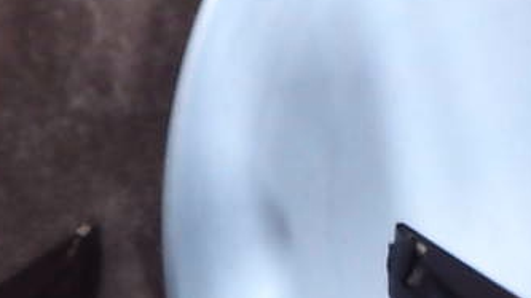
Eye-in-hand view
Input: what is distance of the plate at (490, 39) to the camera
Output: around 6.6 in
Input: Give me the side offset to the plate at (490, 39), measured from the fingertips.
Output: 2.2 in right
